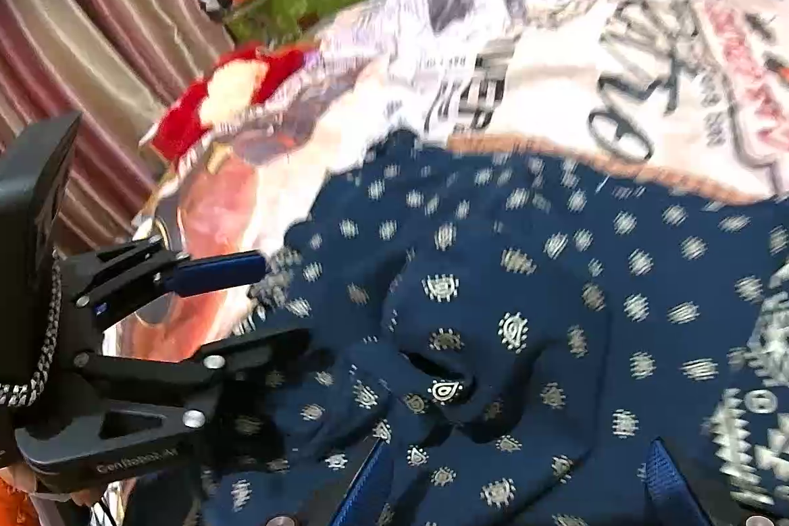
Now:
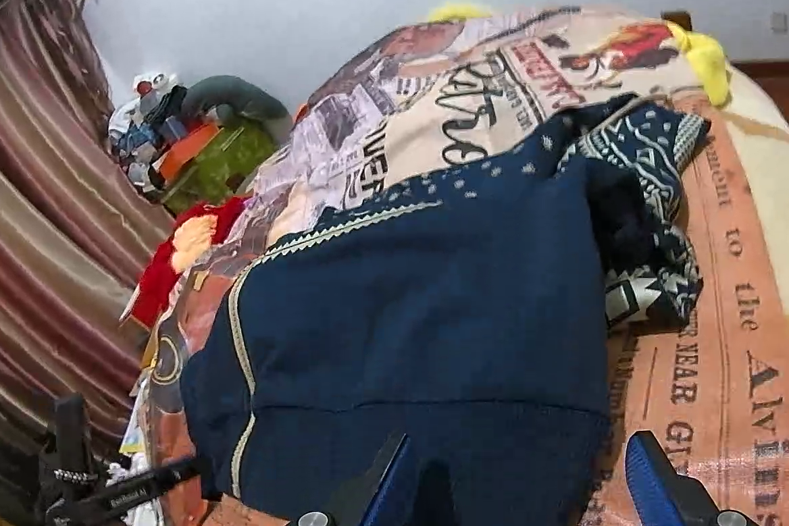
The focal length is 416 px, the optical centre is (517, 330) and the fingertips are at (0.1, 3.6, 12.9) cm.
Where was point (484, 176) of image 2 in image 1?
[670, 241]
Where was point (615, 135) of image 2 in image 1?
out of view
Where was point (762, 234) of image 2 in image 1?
out of view
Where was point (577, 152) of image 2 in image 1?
out of view
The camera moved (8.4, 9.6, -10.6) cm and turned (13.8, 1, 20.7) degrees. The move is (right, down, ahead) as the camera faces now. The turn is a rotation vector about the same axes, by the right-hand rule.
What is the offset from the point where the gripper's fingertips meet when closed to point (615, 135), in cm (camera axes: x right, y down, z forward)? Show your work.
Same point in image 1: out of view, so can't triangulate
Estimated depth ≈ 27.2 cm
Right of the camera ≈ 7.1 cm
Down from the camera ≈ -14.1 cm
From the fingertips = (right, down, depth) - fingertips = (7.1, -14.1, 27.2) - (0.1, 3.6, 12.9) = (7.0, -17.7, 14.3) cm
Between the fingers? no
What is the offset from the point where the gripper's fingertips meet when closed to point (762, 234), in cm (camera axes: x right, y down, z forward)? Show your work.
Same point in image 1: out of view, so can't triangulate
Estimated depth ≈ 20.0 cm
Right of the camera ≈ 13.8 cm
Down from the camera ≈ -5.4 cm
From the fingertips = (right, down, depth) - fingertips = (13.8, -5.4, 20.0) - (0.1, 3.6, 12.9) = (13.7, -9.0, 7.1) cm
Between the fingers? no
